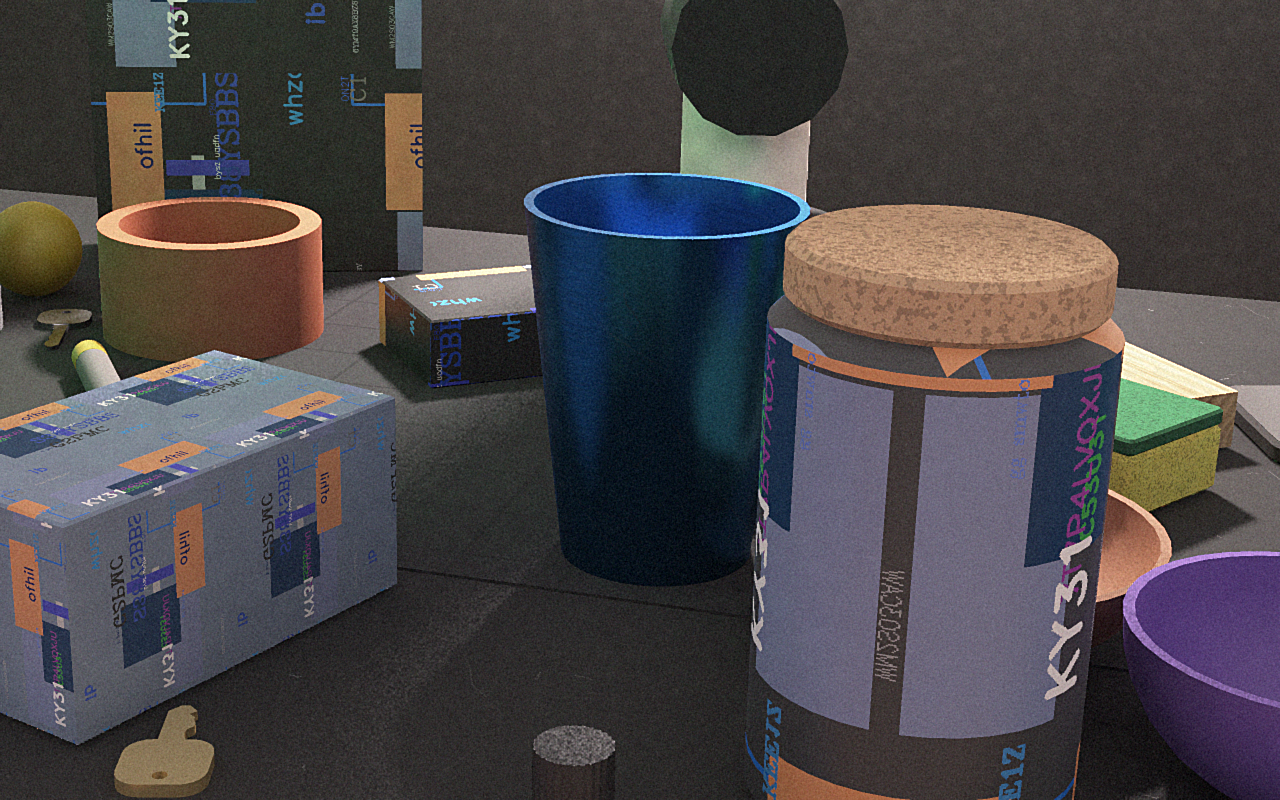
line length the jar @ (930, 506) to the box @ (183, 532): 0.209 metres.
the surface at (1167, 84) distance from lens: 1.191 metres.
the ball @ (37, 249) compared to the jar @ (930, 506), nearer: The jar.
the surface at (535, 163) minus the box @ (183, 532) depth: 0.767 metres.
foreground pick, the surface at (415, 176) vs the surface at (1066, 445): The surface at (1066, 445).
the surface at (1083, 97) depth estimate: 1.205 metres.
